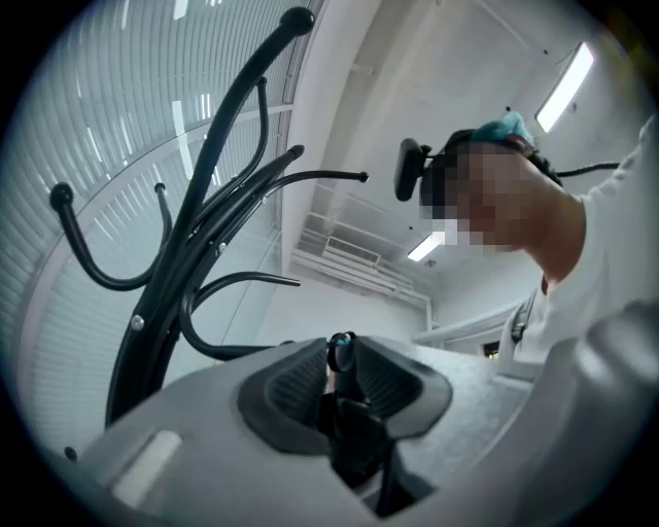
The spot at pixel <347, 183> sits 8 feet from the camera.
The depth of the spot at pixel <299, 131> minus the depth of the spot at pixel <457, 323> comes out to -4 feet.
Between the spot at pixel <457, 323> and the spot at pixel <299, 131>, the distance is 12 feet.
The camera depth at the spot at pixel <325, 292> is 10 feet.
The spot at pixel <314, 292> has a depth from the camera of 10 feet.
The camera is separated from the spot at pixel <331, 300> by 10 feet.
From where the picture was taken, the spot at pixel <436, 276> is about 12 feet away.
